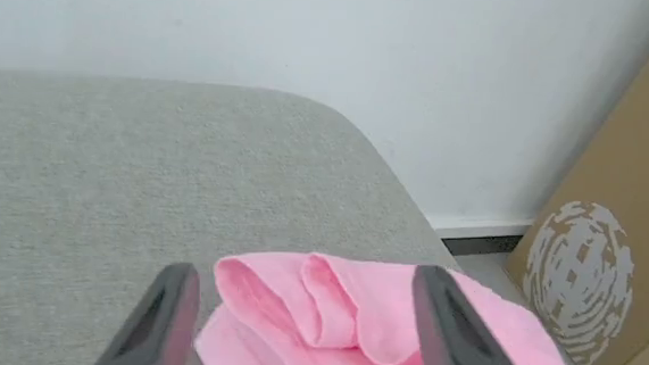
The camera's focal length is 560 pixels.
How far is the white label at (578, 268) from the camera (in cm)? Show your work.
Actual size ≈ 18.0 cm
Opposite edges: (544, 223), (621, 326)
Size in the image = √((621 − 544)² + (326 − 223)²) = 129 px
Distance = focal length × actual size ÷ size in the image = 560 × 18.0 ÷ 129 = 78.1 cm
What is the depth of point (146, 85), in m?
0.422
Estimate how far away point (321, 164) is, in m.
0.394
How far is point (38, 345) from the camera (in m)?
0.220
